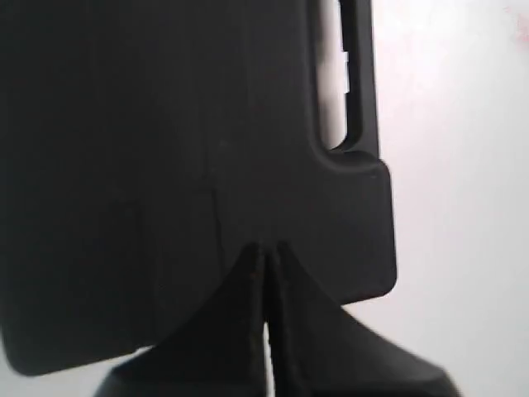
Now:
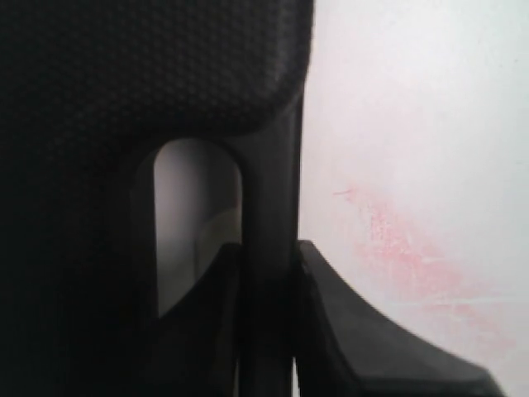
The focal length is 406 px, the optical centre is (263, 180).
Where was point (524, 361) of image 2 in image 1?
out of view
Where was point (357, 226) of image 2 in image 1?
[512, 23]
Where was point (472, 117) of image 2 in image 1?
out of view
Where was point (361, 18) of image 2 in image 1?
out of view
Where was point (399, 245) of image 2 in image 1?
out of view
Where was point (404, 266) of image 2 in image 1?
out of view
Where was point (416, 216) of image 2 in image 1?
out of view
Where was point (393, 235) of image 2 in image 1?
[527, 28]
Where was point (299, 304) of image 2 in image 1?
on the gripper
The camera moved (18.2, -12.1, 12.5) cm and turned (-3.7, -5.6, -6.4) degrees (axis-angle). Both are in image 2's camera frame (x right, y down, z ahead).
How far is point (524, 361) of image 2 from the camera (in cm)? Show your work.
Same point in image 1: out of view, so can't triangulate
Estimated depth ≈ 15.4 cm
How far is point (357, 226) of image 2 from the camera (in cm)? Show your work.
Same point in image 1: (512, 23)
Lens distortion: small
With the camera's turn undone = (512, 23) rotated by (3.7, 5.6, 6.4) degrees = (598, 14)
Disparity in x = 598 - 357 = 241 px
Pixels from centre = 598 - 263 = 335 px
Depth = (focal length · move right - pixels from centre · move ahead) / disparity = (406 · 18.2 - 335 · 12.5) / 241 = (7389.2 - 4187.5) / 241 = 3201.7 / 241 = 13.3 cm
